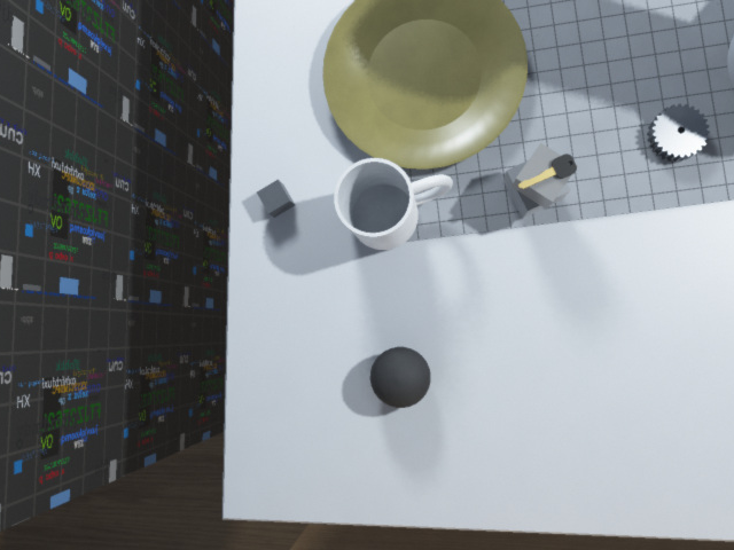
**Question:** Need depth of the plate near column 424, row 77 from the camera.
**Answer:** Approximately 69.9 cm

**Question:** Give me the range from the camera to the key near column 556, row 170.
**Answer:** Approximately 59.8 cm

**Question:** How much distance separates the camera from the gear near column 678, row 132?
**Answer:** Approximately 66.7 cm

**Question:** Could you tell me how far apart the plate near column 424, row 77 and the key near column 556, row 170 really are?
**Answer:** Approximately 18.0 cm

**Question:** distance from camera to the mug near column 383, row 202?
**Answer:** Approximately 69.4 cm

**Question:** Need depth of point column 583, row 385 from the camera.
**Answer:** Approximately 66.4 cm

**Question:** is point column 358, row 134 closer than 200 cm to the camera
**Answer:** Yep

